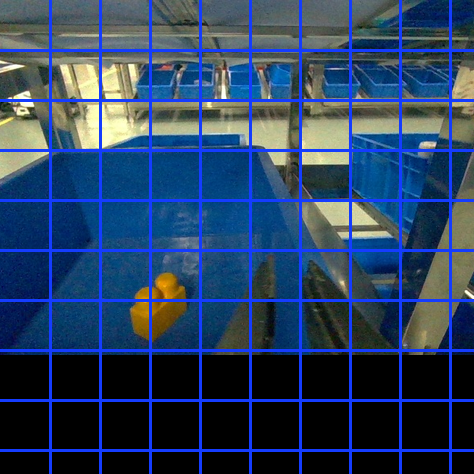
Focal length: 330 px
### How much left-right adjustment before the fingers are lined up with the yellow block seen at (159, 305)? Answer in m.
Left by 0.120m.

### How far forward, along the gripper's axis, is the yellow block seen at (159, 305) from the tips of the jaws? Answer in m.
About 0.188m.

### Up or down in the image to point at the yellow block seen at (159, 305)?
Down.

